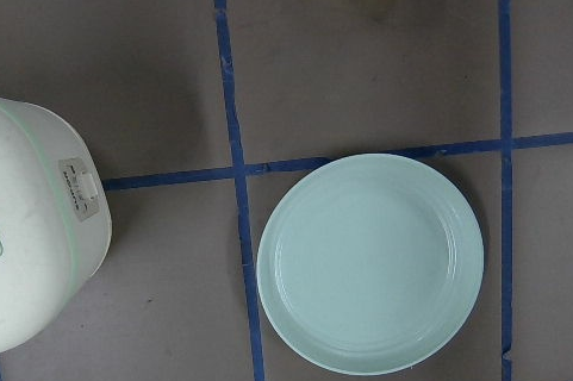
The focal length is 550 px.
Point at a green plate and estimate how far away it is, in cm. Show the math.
Location: (371, 260)
Endpoints: (257, 264), (483, 264)
Apparent size = 483 - 257 = 226 px
True size: about 20.3 cm
Depth = focal length * true size / apparent size = 550 * 20.3 / 226 = 49.4 cm
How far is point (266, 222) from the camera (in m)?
0.500
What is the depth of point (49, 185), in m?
0.333
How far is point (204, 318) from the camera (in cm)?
51.7
